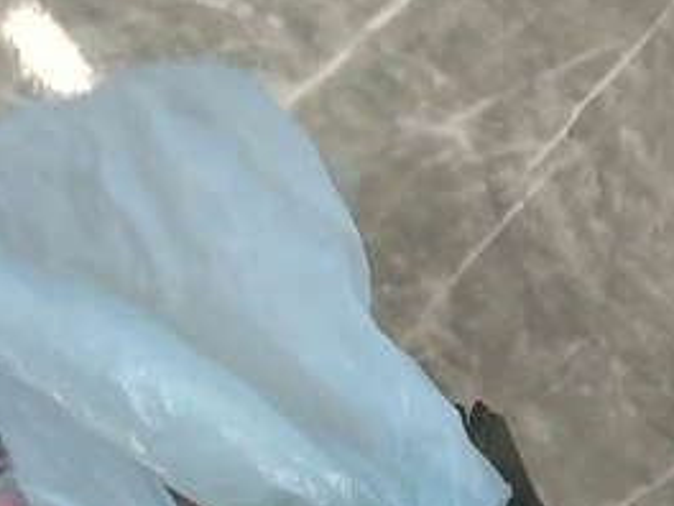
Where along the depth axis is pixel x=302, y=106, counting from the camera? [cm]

47.4 cm.

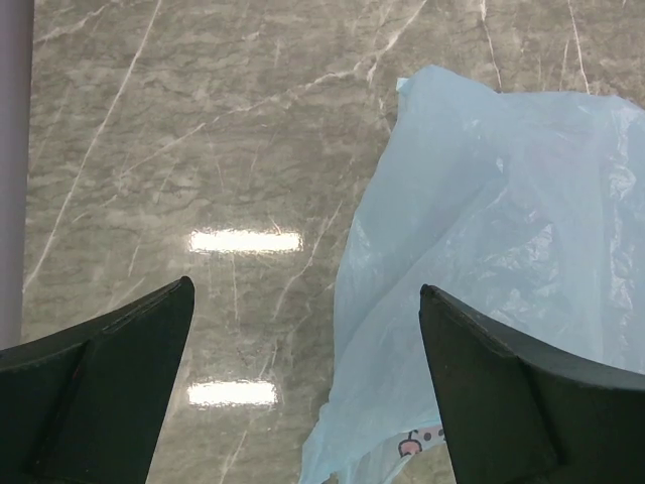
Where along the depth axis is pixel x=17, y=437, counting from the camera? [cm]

6.6 cm.

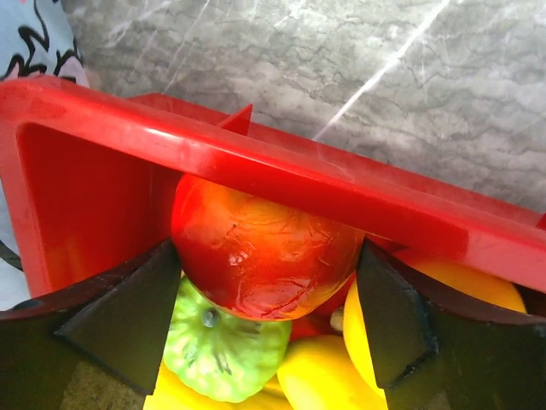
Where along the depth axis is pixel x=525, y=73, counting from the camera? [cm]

13.5 cm.

